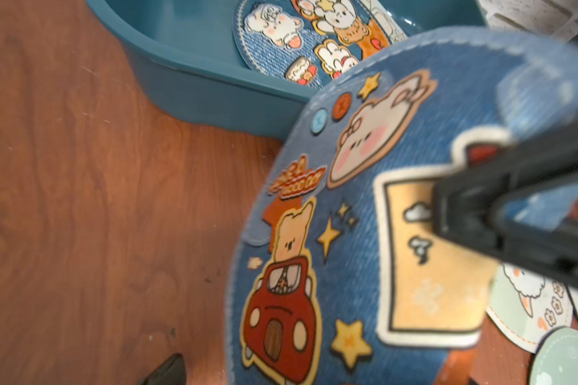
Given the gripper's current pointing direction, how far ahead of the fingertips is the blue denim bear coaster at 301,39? Approx. 23.6 centimetres.
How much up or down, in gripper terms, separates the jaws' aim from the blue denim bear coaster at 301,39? Up 13.0 centimetres.
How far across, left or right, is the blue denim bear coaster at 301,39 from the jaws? Left 0.6 centimetres.
